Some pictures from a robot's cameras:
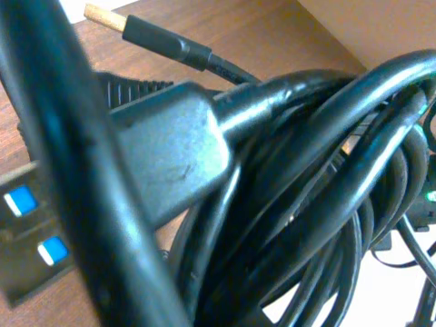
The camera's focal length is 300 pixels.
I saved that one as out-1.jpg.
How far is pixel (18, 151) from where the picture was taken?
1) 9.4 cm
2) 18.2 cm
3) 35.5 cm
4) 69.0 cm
3) 35.5 cm

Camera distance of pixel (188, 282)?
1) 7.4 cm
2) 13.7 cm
1) 7.4 cm

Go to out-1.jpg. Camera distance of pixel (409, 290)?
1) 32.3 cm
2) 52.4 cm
2) 52.4 cm

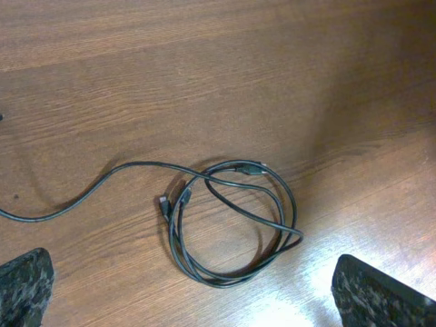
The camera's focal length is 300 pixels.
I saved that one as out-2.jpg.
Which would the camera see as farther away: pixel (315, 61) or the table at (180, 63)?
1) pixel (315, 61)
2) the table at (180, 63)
1) pixel (315, 61)

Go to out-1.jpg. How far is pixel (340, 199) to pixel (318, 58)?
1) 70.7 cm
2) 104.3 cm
1) 70.7 cm

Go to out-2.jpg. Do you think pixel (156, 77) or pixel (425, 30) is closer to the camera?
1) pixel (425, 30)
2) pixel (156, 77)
2) pixel (156, 77)

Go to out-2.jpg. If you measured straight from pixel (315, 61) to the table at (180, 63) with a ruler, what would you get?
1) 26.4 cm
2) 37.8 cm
1) 26.4 cm

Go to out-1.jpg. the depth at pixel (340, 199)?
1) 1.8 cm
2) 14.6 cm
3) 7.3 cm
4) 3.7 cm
3) 7.3 cm

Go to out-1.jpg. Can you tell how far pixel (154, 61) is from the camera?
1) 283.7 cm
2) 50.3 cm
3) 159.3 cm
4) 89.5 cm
2) 50.3 cm

